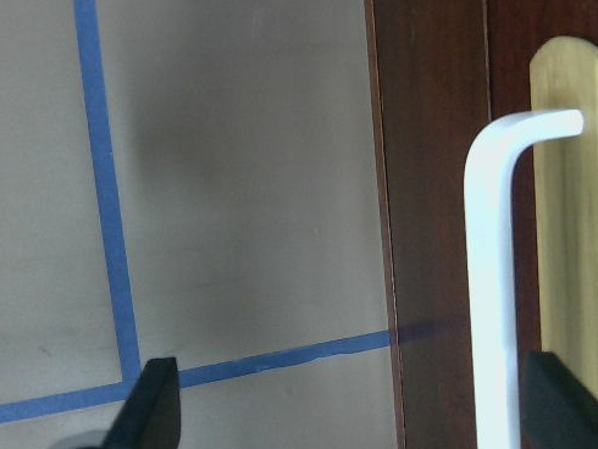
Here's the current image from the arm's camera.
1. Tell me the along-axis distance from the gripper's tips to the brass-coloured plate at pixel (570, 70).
1.0 centimeters
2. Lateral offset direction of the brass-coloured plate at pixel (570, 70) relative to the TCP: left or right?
right
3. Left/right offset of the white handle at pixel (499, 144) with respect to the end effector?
right by 4.1 centimeters
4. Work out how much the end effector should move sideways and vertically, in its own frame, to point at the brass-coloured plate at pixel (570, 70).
right by 6.3 centimeters, up by 8.4 centimeters
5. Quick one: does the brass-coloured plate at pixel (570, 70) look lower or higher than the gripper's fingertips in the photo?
higher
